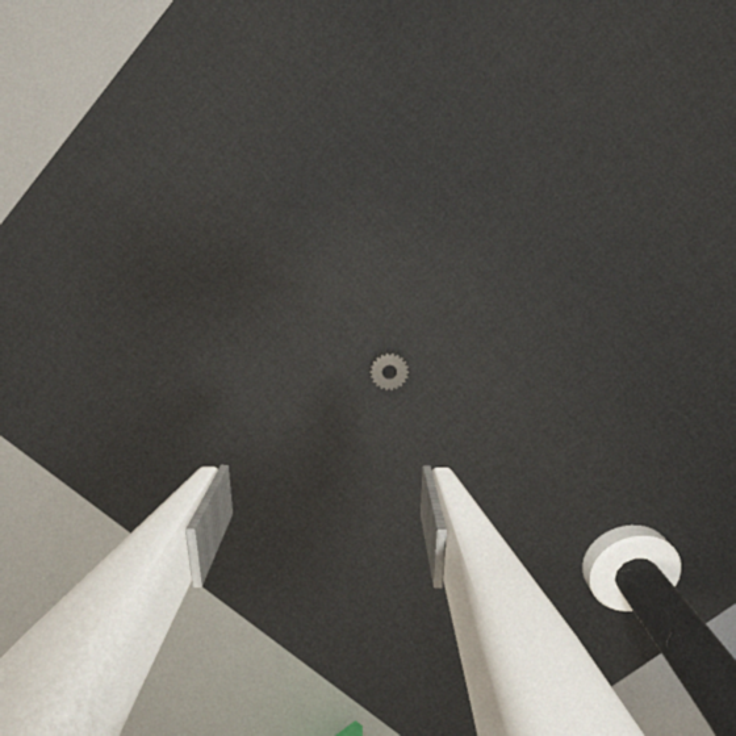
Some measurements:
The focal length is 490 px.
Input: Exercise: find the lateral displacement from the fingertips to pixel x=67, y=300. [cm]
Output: 24.2 centimeters left, roughly.
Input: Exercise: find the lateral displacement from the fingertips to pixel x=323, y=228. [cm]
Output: 2.2 centimeters left, roughly.
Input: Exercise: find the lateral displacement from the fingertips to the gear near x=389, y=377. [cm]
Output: 3.3 centimeters right, roughly.
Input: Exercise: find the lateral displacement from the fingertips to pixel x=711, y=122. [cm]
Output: 28.3 centimeters right, roughly.
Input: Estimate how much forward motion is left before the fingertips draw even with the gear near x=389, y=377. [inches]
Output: 11.2 inches or so.
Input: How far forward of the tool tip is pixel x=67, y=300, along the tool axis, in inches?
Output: 11.7 inches more.
